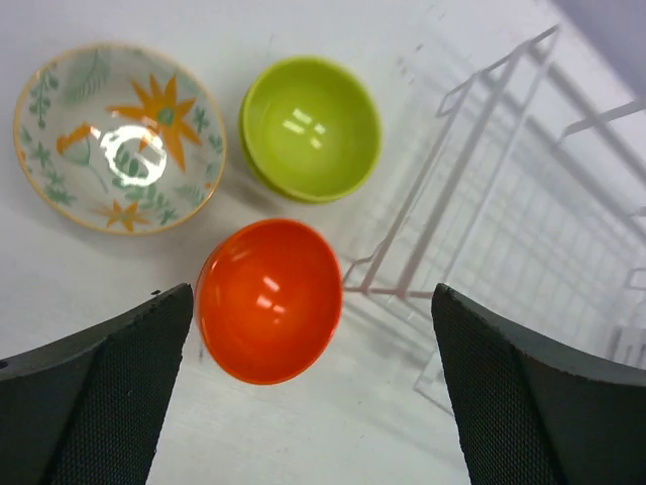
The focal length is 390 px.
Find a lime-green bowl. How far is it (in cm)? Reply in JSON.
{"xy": [310, 118], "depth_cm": 33.1}
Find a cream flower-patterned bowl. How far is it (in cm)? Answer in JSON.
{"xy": [119, 138], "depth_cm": 28.4}
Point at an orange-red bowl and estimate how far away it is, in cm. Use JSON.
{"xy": [270, 285], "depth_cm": 31.3}
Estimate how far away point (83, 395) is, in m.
0.083
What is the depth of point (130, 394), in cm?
10.3
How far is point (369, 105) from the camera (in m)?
0.314
